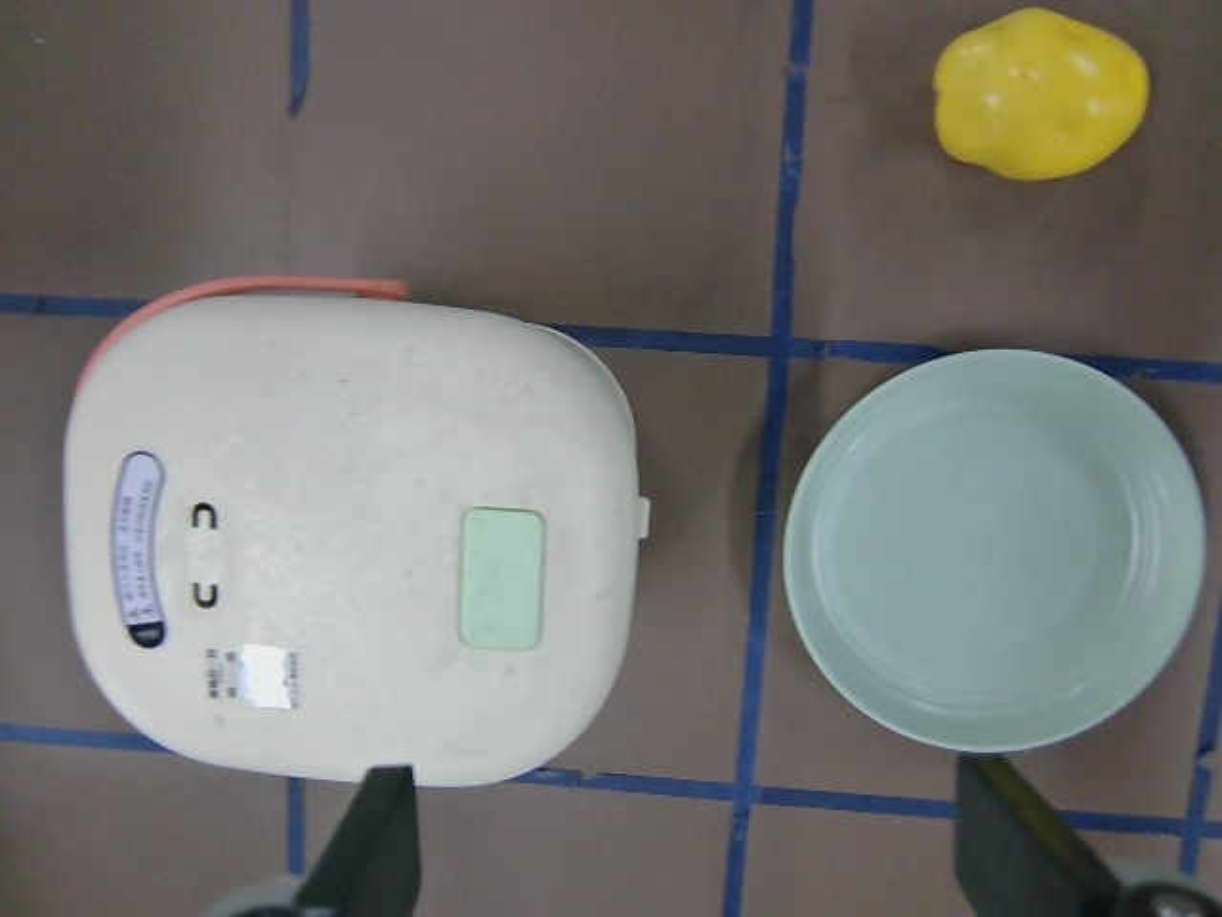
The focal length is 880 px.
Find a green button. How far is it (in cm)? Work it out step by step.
Pixel: (503, 539)
Edge pixels: (500, 649), (503, 509)
Apparent span = √((503 - 500)² + (649 - 509)²) = 140 px
Real span ≈ 4.4 cm
Distance = focal length · real span / apparent span = 880 · 4.4 / 140 = 27.7 cm
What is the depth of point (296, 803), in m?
0.49
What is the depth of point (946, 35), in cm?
41.2
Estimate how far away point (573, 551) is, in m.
0.28
